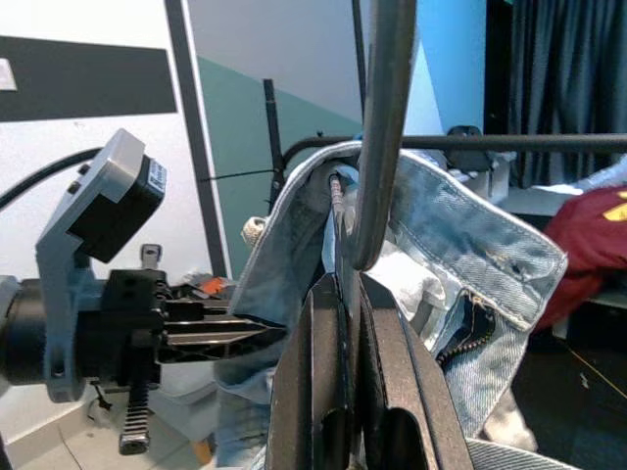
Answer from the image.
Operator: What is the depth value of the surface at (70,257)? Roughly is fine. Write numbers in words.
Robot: Sixteen centimetres.
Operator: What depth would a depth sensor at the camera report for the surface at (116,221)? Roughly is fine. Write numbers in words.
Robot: Sixteen centimetres.
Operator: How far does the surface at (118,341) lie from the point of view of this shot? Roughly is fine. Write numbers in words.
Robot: Eighteen centimetres.
